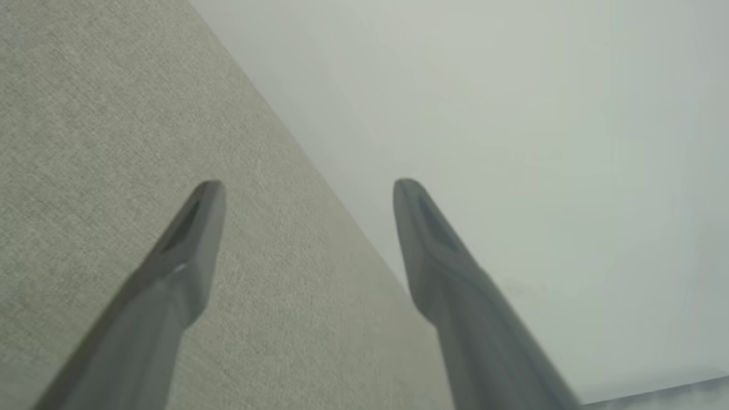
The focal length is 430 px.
The camera is separated from the point at (583, 28) by 58.5 centimetres.
The range from the camera to the point at (685, 199) is 78.6 centimetres.
The camera sees the point at (96, 142) at a depth of 20.6 centimetres.
